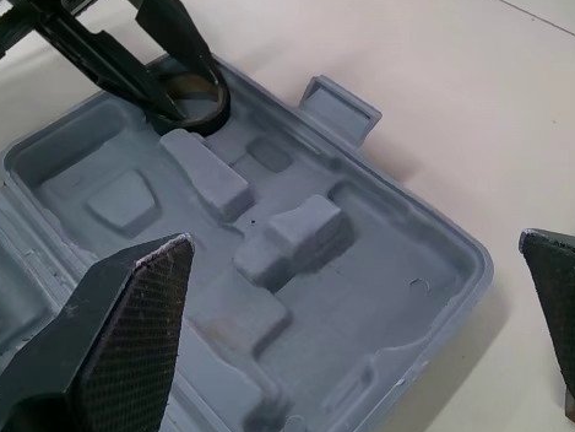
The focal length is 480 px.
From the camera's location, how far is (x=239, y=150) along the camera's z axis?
0.234m

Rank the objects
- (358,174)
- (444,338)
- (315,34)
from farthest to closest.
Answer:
(315,34) → (358,174) → (444,338)

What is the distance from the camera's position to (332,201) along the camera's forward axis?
21.4 cm

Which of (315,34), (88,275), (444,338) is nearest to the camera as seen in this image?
(88,275)

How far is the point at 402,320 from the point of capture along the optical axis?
18.3 centimetres

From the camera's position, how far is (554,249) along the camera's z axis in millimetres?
85

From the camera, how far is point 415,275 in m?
0.192

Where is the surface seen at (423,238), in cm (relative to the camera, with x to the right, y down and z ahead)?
(5.6, 0.9, 19.7)

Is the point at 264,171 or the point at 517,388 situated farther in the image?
the point at 264,171

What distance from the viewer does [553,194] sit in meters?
0.214

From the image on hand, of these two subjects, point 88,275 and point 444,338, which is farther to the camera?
point 444,338

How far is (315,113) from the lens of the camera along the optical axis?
0.227m

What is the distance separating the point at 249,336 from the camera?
183 mm

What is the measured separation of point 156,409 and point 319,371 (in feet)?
0.342

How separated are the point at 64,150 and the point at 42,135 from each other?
1.1 cm

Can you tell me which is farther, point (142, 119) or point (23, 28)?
point (142, 119)

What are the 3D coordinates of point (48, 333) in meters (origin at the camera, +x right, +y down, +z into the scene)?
(-0.032, 0.016, 0.066)

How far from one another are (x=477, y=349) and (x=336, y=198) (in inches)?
3.36

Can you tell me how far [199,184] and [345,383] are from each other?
4.16 inches

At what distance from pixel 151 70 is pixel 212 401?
0.557 feet

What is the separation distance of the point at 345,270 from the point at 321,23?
17.1 centimetres

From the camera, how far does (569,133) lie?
0.773 ft

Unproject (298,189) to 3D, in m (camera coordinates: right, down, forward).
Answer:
(0.005, -0.012, 0.219)
